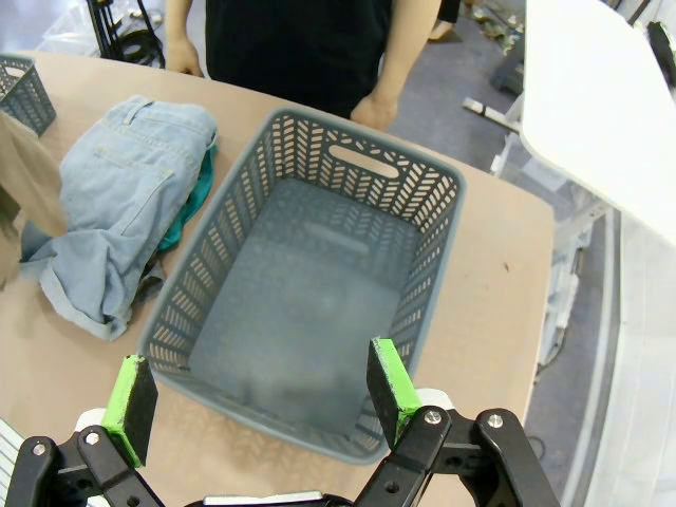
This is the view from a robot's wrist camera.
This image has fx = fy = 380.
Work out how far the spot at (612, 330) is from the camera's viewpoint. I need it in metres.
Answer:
It's about 1.411 m away.
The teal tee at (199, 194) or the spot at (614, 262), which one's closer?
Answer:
It looks like the teal tee at (199, 194) is nearer.
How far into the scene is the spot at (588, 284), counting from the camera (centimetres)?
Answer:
Close to 151.8 cm.
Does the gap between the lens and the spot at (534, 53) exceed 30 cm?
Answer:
Yes
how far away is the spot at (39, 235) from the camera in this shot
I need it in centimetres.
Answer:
36.6 cm or so.
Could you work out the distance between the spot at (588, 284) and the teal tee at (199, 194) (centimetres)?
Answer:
Around 172.1 cm.
